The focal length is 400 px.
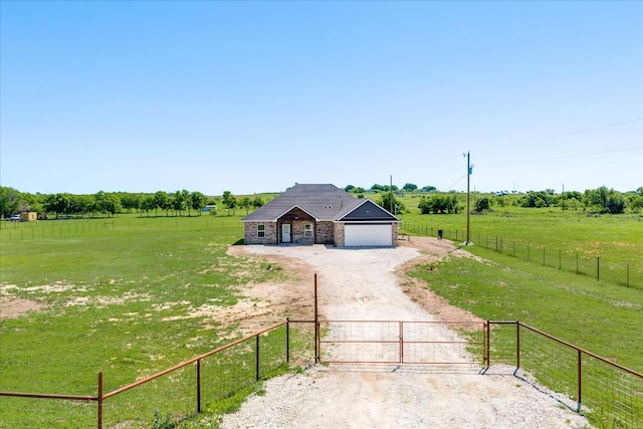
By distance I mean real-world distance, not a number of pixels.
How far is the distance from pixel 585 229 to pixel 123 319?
53.6m

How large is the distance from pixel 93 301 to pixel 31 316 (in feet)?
8.60

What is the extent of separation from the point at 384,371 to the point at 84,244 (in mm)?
40569

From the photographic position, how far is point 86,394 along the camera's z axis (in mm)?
10406

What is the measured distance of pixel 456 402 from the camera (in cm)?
878

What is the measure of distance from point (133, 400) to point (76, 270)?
2065 centimetres

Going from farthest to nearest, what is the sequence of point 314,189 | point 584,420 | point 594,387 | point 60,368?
point 314,189, point 60,368, point 594,387, point 584,420

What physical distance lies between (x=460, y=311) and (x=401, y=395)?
342 inches

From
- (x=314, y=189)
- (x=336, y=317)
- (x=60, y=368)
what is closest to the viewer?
(x=60, y=368)

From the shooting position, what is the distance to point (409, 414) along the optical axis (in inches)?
326

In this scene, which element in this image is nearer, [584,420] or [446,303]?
[584,420]

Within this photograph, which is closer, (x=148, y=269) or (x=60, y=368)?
(x=60, y=368)

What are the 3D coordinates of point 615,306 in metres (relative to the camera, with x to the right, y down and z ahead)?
(12.73, 4.01, 17.45)

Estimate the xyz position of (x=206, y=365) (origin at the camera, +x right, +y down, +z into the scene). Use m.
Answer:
(-3.35, 4.39, 11.73)

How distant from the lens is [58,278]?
79.8 feet

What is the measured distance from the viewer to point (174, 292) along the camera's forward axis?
20562mm

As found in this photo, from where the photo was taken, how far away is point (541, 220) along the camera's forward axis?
66.9m

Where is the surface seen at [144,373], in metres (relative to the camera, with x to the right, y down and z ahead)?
(-5.04, 4.51, 11.45)

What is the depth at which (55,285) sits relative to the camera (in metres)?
22.5

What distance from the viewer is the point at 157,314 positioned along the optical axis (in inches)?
670

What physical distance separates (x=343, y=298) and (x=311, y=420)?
11.0 meters

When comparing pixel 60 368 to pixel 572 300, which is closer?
pixel 60 368

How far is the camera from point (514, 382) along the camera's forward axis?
9.79 metres
